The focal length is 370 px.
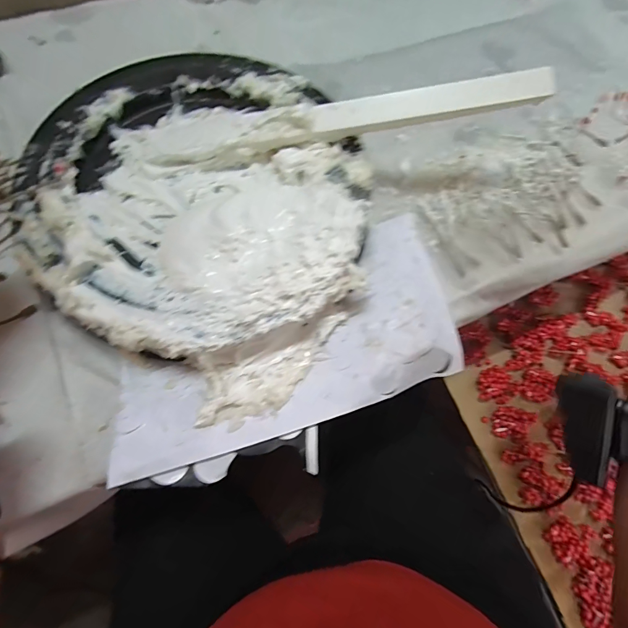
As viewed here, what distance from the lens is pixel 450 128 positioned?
0.401 metres

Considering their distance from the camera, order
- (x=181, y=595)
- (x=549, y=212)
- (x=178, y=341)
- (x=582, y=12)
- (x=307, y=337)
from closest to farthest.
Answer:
(x=178, y=341), (x=307, y=337), (x=549, y=212), (x=181, y=595), (x=582, y=12)

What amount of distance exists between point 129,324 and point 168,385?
0.058 metres

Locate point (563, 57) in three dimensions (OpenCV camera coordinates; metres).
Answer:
(0.301, -0.310, 0.438)

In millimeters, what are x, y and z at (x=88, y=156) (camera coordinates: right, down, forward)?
(-188, -132, 302)

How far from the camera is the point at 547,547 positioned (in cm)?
45.8

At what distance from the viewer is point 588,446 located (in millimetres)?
252

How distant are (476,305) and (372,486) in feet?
0.806

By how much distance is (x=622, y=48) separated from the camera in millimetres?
454

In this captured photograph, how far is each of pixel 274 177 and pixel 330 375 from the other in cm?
17.2

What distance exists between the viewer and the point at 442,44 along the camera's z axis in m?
0.445

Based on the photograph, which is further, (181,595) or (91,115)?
(181,595)

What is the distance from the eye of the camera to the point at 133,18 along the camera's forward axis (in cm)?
41.5

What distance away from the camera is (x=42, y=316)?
28.3 cm

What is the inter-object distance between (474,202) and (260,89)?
226 mm

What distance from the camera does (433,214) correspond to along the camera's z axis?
33.8cm

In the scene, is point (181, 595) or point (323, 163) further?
point (181, 595)

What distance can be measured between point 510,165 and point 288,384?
1.053 ft

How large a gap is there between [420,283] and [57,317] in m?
0.292

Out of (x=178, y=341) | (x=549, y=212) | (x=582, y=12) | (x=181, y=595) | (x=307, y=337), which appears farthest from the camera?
(x=582, y=12)

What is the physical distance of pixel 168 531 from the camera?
0.422m

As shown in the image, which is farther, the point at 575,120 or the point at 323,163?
the point at 575,120

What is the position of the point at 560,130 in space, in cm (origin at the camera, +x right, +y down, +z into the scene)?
(26.8, -19.9, 39.6)
